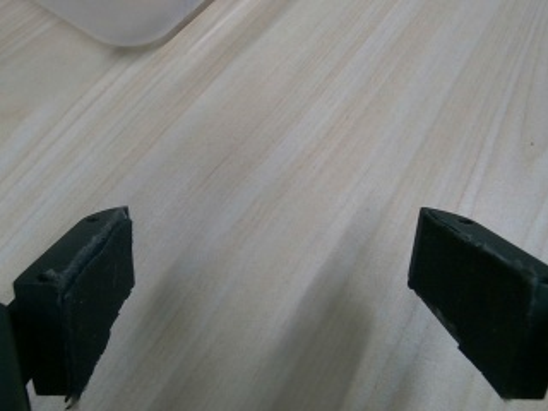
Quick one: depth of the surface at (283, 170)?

138 millimetres

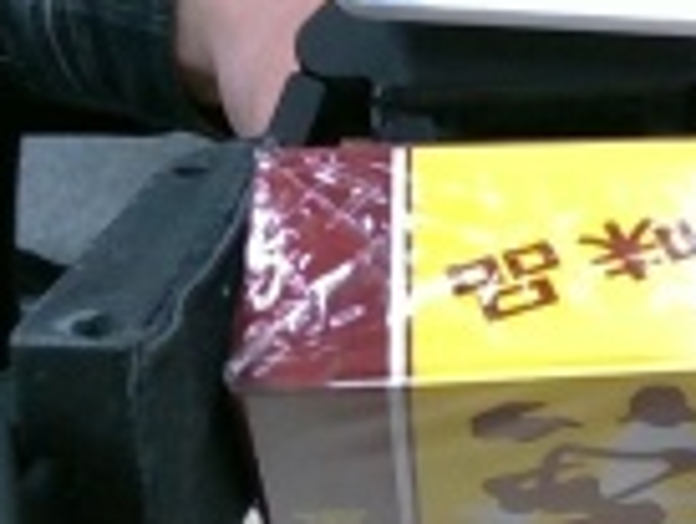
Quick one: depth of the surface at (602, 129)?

178 millimetres

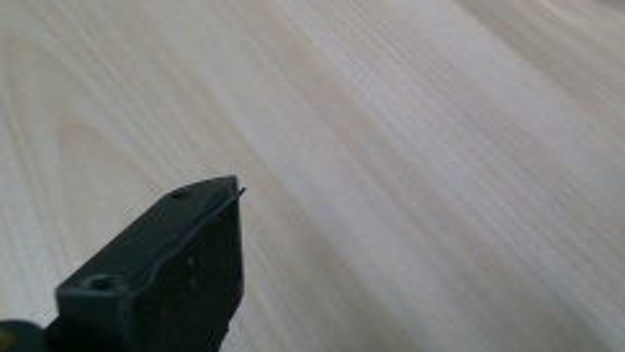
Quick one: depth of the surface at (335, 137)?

150 millimetres

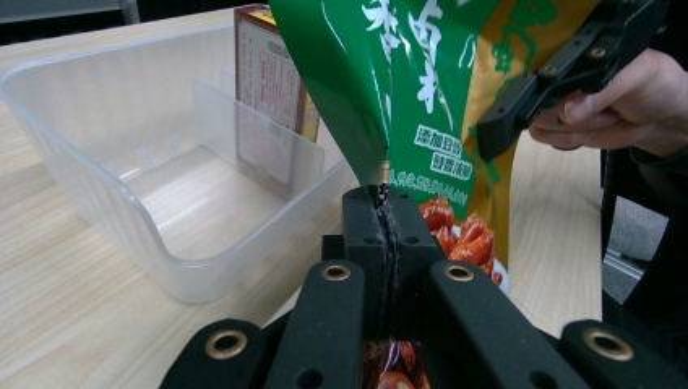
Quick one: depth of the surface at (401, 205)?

95 millimetres

